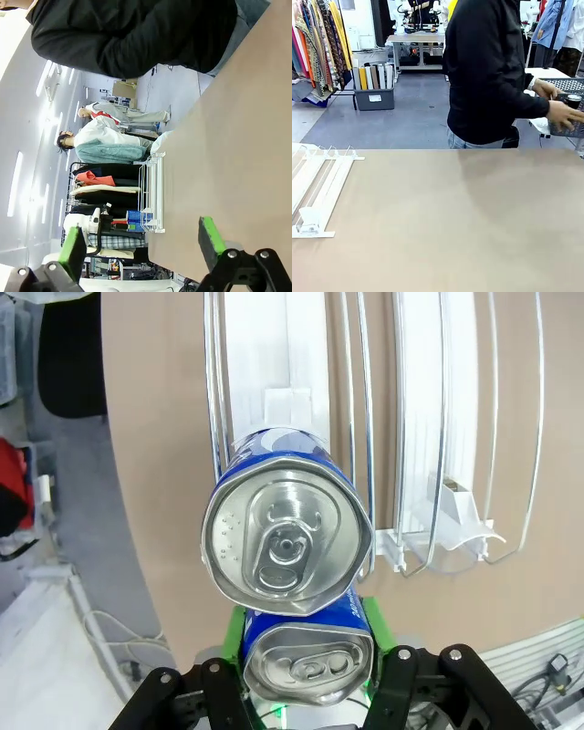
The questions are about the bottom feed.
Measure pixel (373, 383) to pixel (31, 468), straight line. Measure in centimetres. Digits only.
124.7
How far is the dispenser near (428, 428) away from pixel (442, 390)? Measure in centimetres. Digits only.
3.0
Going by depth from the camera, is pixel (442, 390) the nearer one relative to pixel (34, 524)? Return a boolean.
True
